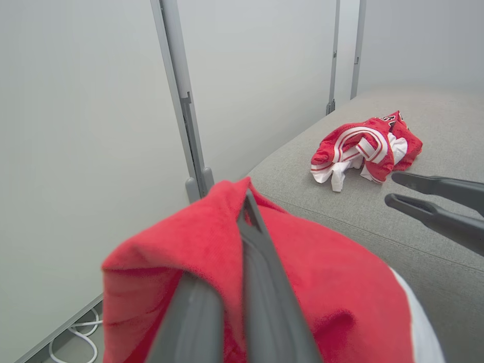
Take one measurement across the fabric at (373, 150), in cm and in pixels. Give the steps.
Real span ≈ 20.8 cm
Endpoints: (311, 166), (419, 139)
Apparent span = √((419 − 311)² + (166 − 139)²) = 111 px
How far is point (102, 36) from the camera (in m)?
0.514
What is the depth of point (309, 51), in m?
1.189
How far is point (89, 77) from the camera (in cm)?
51.5
